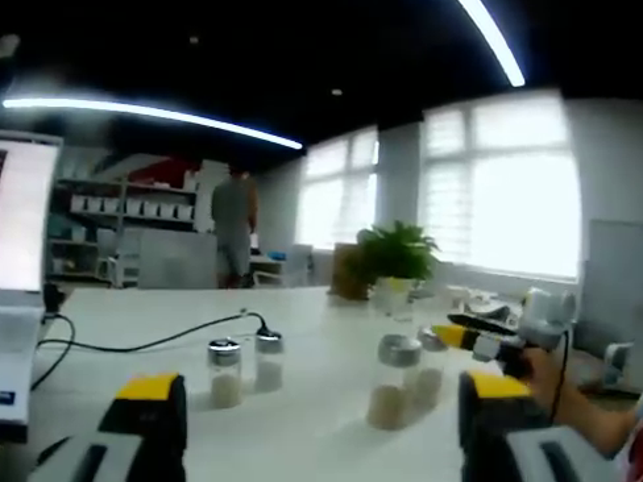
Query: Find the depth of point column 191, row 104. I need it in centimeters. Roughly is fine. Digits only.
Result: 325
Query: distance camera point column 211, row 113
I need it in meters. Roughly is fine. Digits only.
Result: 3.62
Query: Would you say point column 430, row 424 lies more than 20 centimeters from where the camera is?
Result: yes
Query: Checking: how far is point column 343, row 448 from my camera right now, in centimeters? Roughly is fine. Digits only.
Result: 25
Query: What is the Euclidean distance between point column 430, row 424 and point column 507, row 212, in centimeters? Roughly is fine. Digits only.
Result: 241
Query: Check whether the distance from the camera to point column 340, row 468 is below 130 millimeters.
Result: no
